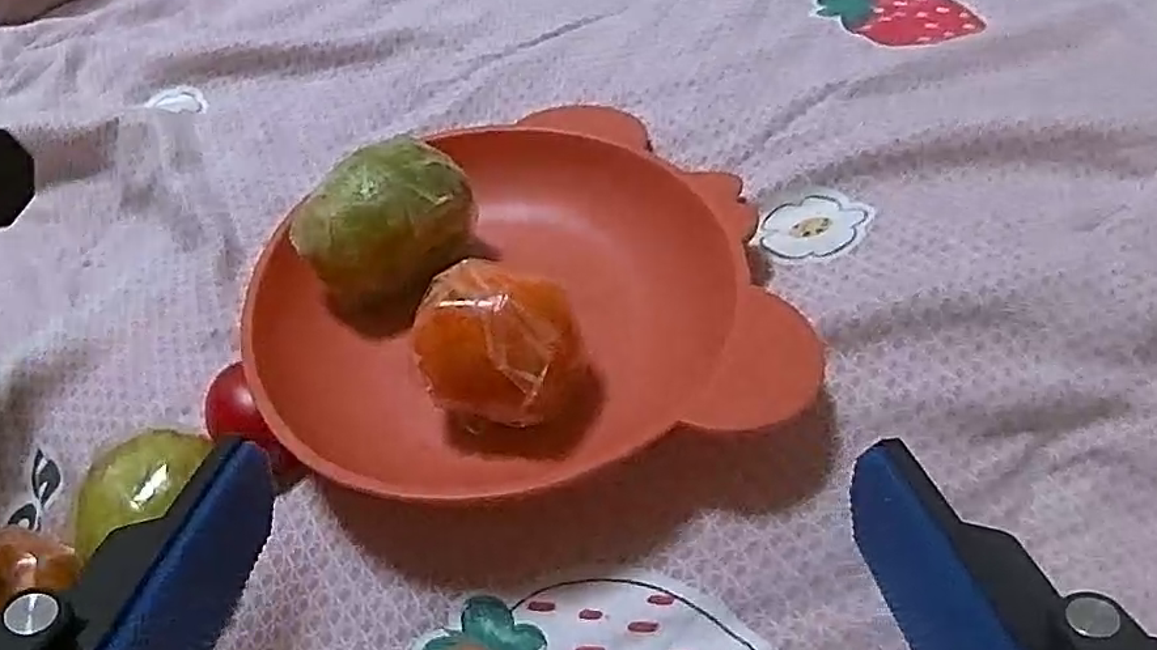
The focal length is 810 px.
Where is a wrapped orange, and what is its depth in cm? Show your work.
Pixel: (499, 343)
Endpoints: (465, 259), (528, 430)
Span in pixels = sqrt((528 - 465)^2 + (430 - 259)^2) = 182 px
Actual span: about 4.3 cm
Distance from the camera = focal length * actual span / span in pixels = 810 * 4.3 / 182 = 19.1 cm
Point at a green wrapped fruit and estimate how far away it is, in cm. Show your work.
Pixel: (384, 219)
Endpoints: (322, 293), (453, 160)
Span in pixels = sqrt((453 - 322)^2 + (293 - 160)^2) = 187 px
Actual span: about 5.6 cm
Distance from the camera = focal length * actual span / span in pixels = 810 * 5.6 / 187 = 24.3 cm
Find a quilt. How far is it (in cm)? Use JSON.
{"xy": [1029, 186], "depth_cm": 22.5}
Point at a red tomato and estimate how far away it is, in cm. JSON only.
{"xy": [233, 404], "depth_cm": 19.6}
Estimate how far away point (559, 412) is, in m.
0.195
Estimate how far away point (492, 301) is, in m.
0.184
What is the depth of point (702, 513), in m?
0.173
